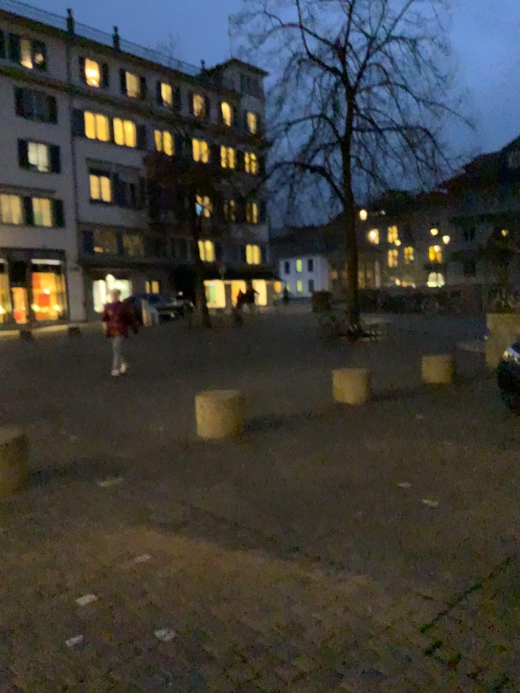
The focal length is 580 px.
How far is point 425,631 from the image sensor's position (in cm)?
239

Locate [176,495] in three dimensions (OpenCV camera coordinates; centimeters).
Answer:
(-59, 112, 416)

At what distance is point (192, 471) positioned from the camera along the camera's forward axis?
4.73 meters

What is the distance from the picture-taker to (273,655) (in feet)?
7.29

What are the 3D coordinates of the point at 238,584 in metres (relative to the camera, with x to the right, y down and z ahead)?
(-0.10, 1.18, 2.79)

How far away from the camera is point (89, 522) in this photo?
143 inches

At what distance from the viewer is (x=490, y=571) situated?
289 cm

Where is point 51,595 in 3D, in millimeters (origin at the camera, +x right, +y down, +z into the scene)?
(-973, 1204, 2725)

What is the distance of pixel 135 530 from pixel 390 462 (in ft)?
7.61

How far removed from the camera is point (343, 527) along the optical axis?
139 inches

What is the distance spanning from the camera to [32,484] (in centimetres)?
438

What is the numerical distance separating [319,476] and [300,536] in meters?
1.18

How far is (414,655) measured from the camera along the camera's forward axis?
2230 mm

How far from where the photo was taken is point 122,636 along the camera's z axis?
2.36 metres
